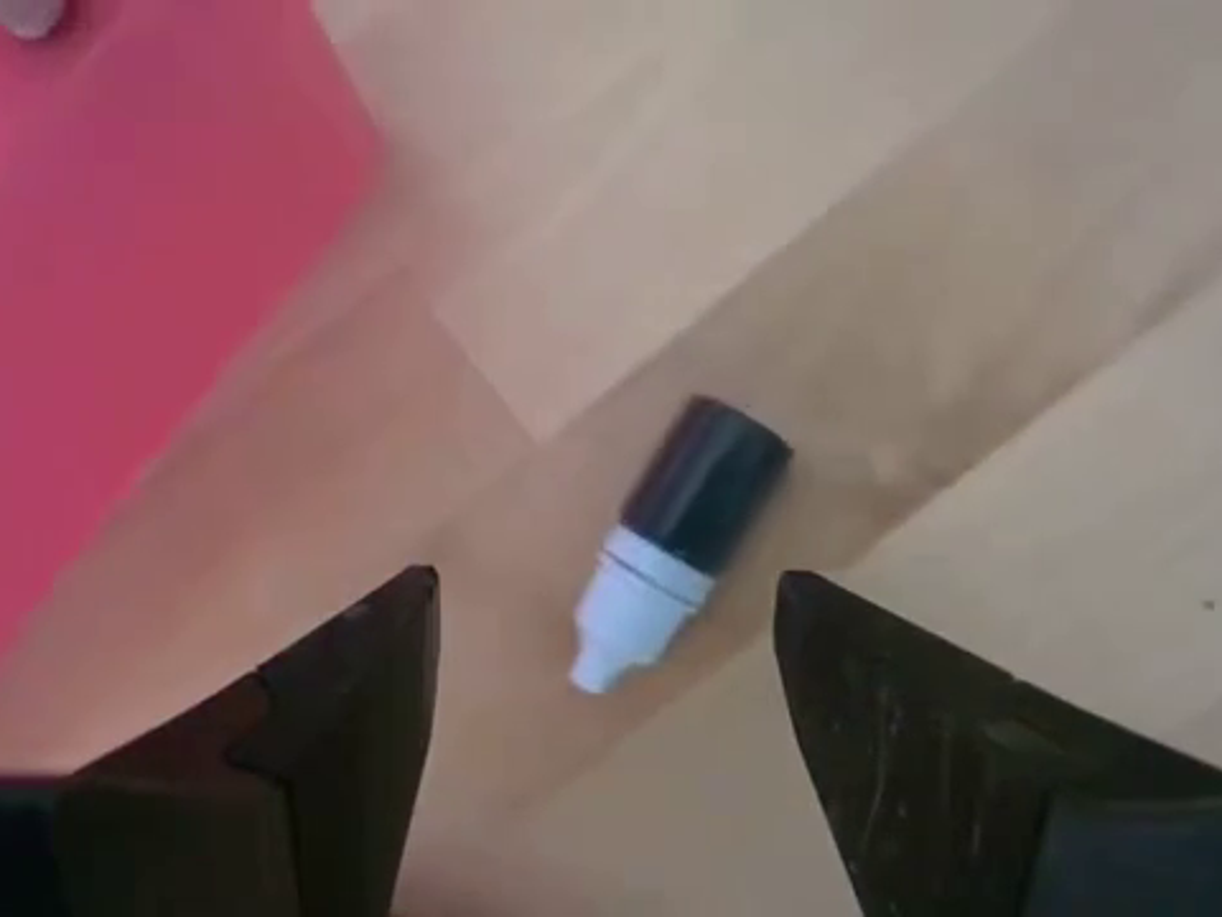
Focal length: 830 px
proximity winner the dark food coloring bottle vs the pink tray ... The dark food coloring bottle
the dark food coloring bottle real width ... 0.018 m
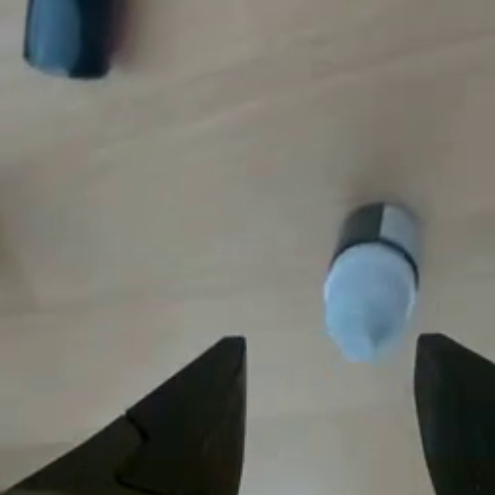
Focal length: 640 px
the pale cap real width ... 0.019 m
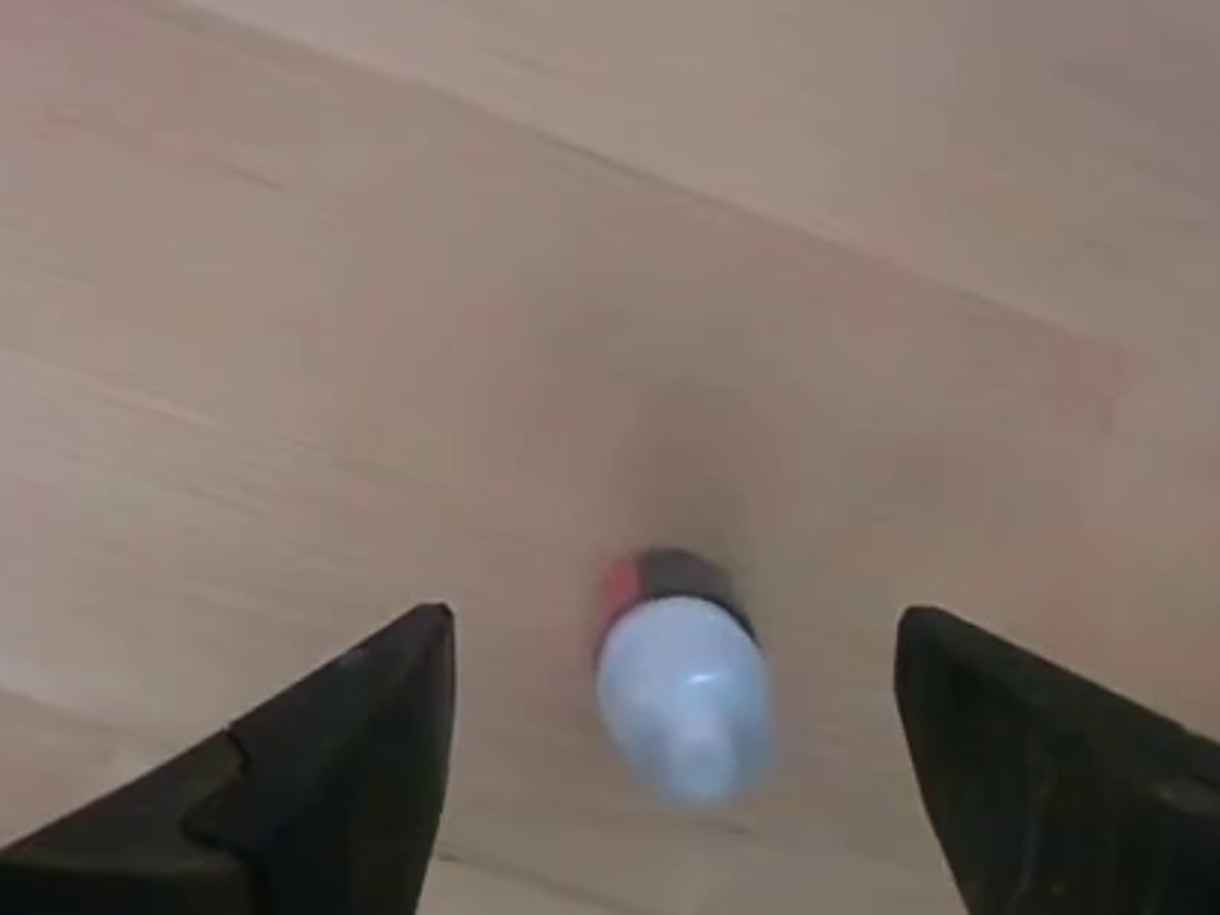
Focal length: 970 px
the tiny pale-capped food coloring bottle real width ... 0.020 m
